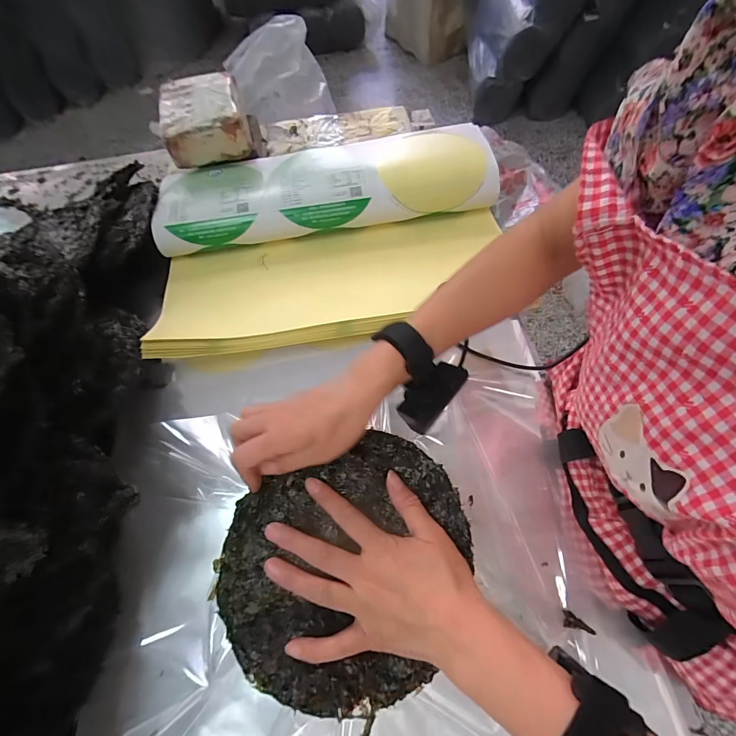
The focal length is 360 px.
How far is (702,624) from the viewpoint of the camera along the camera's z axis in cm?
27.4

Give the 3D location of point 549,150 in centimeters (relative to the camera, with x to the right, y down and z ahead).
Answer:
(83.1, -99.6, 163.1)

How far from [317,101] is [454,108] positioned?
4.078ft

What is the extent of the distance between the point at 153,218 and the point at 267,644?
529mm

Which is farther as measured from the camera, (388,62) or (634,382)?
(388,62)

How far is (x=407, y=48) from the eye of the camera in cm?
195.9

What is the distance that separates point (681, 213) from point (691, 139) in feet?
0.11

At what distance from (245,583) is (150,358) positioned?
0.920ft

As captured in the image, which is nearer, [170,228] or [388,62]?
[170,228]

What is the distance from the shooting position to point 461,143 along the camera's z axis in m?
0.54

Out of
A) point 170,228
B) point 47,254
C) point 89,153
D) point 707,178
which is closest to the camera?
point 707,178

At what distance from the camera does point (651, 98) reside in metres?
0.20

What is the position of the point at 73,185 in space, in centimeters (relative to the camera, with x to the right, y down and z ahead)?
(-52.8, -32.6, 63.6)

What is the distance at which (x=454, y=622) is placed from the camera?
0.24 metres

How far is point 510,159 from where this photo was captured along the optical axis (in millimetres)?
1353

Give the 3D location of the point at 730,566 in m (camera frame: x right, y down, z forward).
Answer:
(0.174, 0.095, 0.171)

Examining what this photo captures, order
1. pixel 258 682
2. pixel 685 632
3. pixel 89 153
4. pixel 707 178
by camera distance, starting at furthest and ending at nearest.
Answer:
pixel 89 153
pixel 685 632
pixel 258 682
pixel 707 178

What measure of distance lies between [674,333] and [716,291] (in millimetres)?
26

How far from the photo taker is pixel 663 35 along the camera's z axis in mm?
1395

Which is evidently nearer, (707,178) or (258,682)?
(707,178)

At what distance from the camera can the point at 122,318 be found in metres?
0.47

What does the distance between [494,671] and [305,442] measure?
187 millimetres

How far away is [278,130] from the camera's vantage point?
631mm
